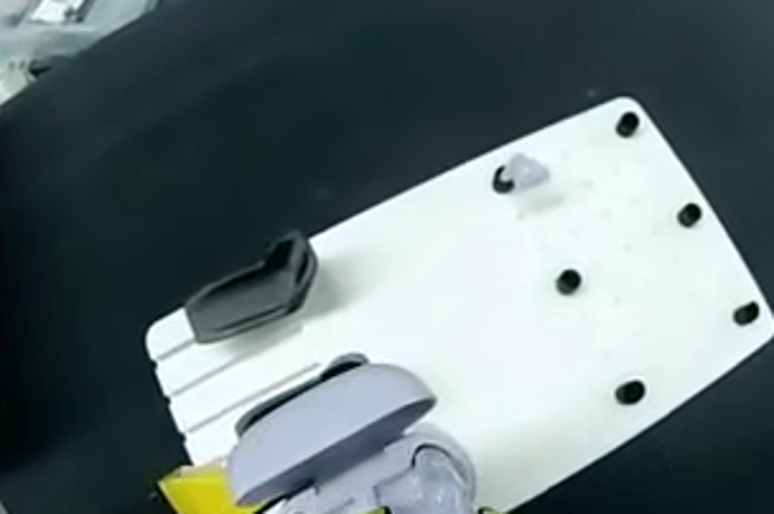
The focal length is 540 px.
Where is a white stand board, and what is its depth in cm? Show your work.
Position in the image: (439, 281)
Edges: (389, 201), (536, 495)
Size in the image = sqrt((536 - 389)^2 + (495 - 201)^2) = 329 px
True size ≈ 15.8 cm
Distance from the camera = focal length * true size / size in the image = 540 * 15.8 / 329 = 25.9 cm
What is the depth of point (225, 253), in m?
0.268
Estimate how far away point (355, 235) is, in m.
0.260
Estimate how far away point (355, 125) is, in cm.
28.4
